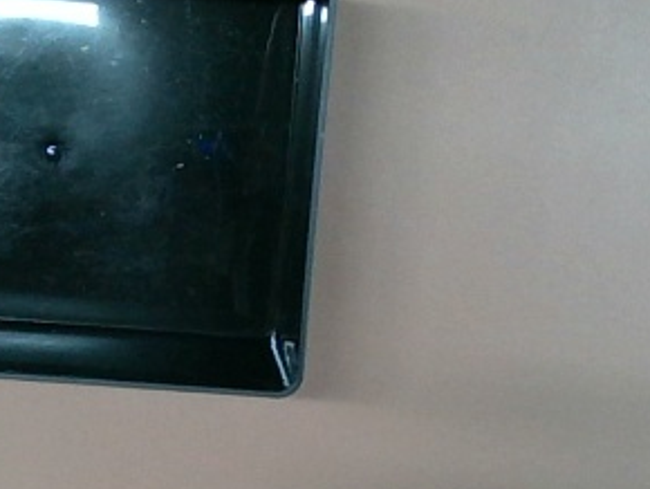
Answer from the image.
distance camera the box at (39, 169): The camera is separated from the box at (39, 169) by 540 mm.
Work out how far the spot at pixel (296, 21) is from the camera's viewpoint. The depth at the spot at pixel (296, 21) is 543 mm.
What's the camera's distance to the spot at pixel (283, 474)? Relative to the camera, the spot at pixel (283, 474) sits at a depth of 582 mm.
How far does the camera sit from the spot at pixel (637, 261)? The spot at pixel (637, 261) lies at roughly 584 mm from the camera.
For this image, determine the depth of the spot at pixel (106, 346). The spot at pixel (106, 346) sits 527 mm from the camera.
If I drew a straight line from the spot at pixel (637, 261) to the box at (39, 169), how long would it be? distance from the spot at pixel (637, 261) to the box at (39, 169) is roughly 384 mm
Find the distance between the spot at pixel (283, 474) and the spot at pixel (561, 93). The actual distance between the spot at pixel (283, 474) and the spot at pixel (561, 93) is close to 300 mm.
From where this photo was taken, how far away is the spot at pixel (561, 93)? By my estimate, the spot at pixel (561, 93) is 565 mm from the camera.
